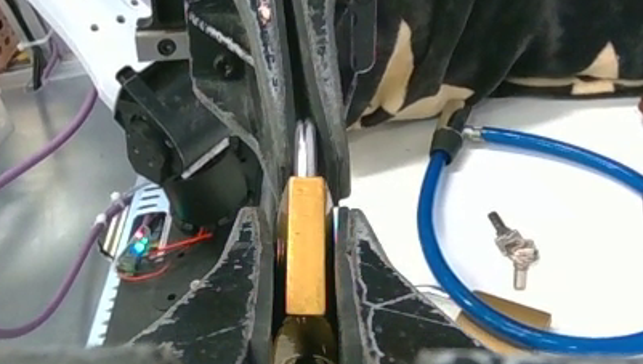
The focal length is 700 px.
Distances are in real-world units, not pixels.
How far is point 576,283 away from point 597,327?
35mm

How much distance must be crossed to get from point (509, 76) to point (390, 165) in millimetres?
124

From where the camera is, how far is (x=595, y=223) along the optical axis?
48.0 centimetres

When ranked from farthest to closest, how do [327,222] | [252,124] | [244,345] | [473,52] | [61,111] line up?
[61,111] → [473,52] → [252,124] → [327,222] → [244,345]

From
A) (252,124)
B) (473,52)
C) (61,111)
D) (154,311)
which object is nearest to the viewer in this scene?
(252,124)

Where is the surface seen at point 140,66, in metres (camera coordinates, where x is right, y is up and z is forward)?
(-0.119, 0.076, 0.453)

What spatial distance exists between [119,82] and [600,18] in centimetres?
35.6

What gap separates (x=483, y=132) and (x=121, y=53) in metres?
0.28

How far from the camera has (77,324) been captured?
1.683 feet

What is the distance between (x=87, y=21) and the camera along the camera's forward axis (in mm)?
454

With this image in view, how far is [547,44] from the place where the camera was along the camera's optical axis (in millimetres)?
539

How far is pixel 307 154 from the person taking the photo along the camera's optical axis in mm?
155

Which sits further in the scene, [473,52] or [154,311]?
[473,52]

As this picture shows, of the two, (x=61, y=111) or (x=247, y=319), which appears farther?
(x=61, y=111)

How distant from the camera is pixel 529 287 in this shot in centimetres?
45.5

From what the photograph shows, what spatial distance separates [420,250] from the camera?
0.50m

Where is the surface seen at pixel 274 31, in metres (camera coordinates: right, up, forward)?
(-0.011, 0.037, 0.166)

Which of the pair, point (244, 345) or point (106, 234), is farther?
point (106, 234)

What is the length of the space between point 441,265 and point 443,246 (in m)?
0.04

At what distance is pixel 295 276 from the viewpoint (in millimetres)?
108

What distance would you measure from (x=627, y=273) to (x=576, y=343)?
8.3 centimetres

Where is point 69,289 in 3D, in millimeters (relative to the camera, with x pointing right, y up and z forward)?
(-196, -83, 543)

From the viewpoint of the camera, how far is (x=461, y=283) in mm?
441
